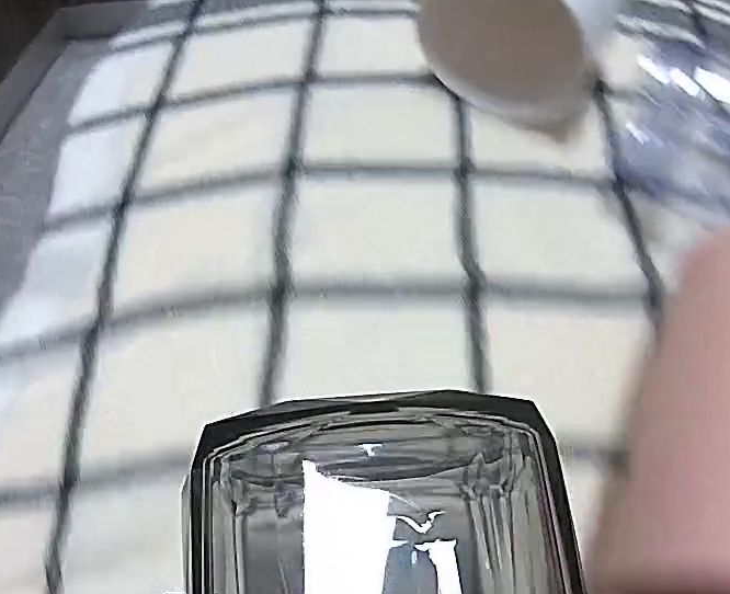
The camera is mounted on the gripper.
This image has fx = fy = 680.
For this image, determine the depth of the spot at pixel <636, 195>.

It's 9.4 inches away.

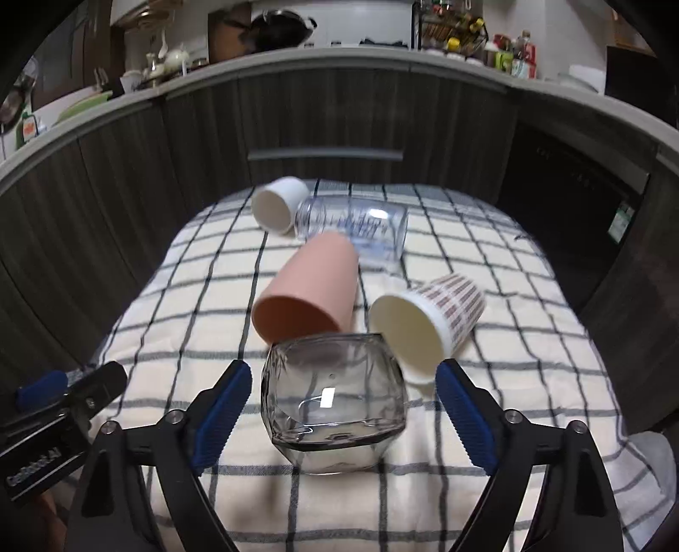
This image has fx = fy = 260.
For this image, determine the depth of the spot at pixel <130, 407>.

It's 6.4 inches away.

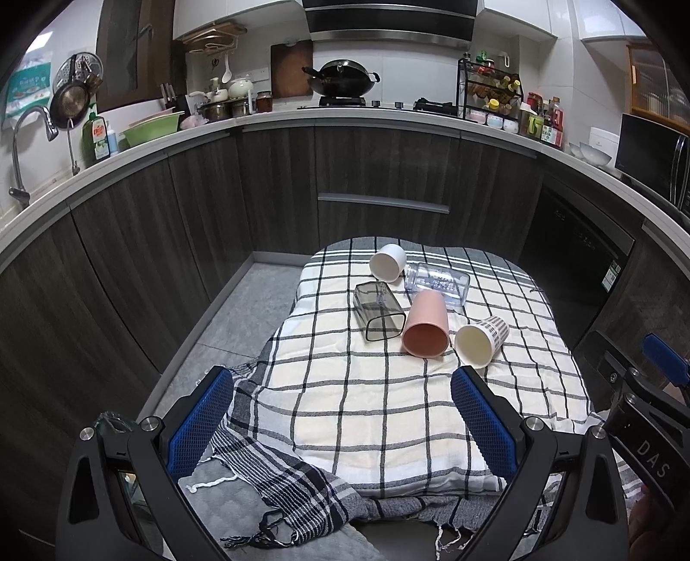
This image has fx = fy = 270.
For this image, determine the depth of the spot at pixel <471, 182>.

It's 37.9 inches away.

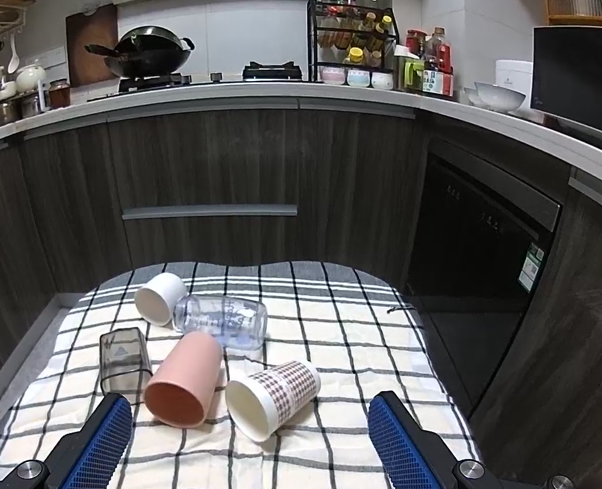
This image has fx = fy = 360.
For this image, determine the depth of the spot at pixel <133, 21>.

It's 50.3 inches away.

